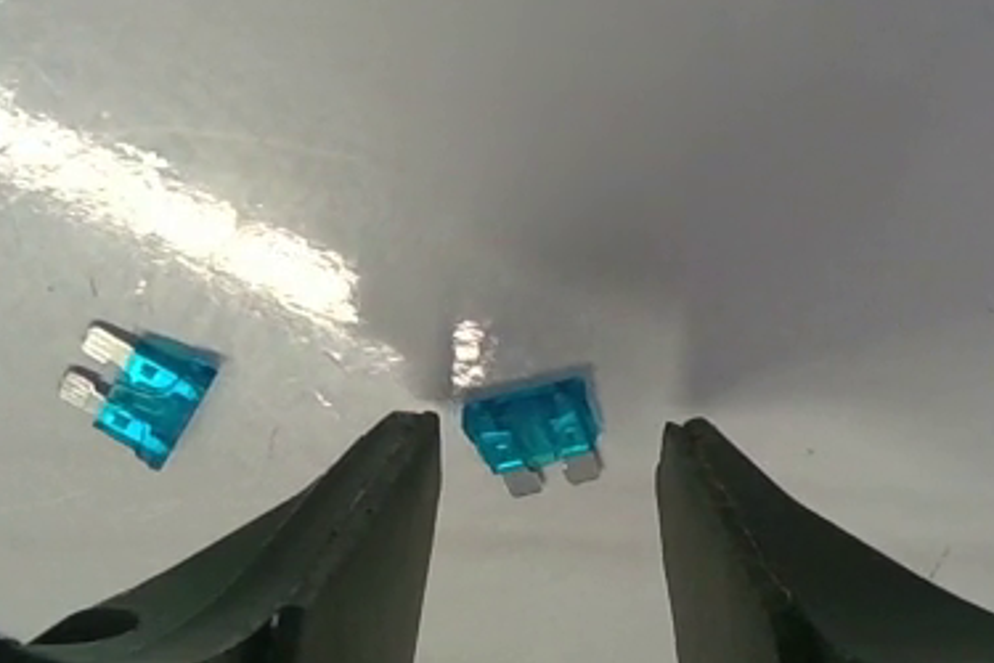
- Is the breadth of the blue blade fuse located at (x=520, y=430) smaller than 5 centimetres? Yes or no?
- Yes.
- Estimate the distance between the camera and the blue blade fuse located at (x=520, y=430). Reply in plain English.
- Roughly 15.4 centimetres from the viewpoint.
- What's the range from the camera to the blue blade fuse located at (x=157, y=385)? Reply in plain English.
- 15.0 centimetres.
